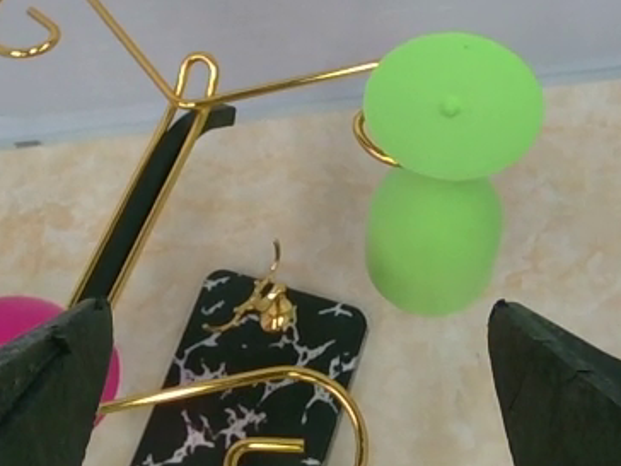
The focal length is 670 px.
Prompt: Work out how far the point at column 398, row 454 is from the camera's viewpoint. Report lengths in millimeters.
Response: About 497 mm.

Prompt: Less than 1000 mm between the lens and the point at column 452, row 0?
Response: Yes.

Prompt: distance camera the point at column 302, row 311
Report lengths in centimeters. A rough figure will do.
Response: About 53 cm.

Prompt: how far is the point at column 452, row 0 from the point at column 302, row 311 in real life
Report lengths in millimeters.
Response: About 275 mm.

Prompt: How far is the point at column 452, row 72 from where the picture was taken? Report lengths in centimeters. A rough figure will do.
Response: About 29 cm.

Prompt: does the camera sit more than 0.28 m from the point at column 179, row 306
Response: Yes.

